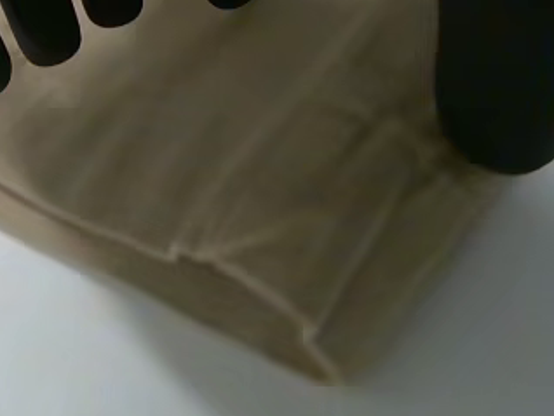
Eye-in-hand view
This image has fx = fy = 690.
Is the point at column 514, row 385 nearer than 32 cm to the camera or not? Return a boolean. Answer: true
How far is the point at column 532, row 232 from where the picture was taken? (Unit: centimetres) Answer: 14.4 cm, roughly.
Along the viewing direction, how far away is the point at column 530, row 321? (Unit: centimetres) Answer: I'd say 13.6 cm.
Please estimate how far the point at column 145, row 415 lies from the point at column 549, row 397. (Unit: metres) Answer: It's about 0.075 m.
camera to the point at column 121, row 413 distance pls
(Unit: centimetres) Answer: Close to 14.1 cm.
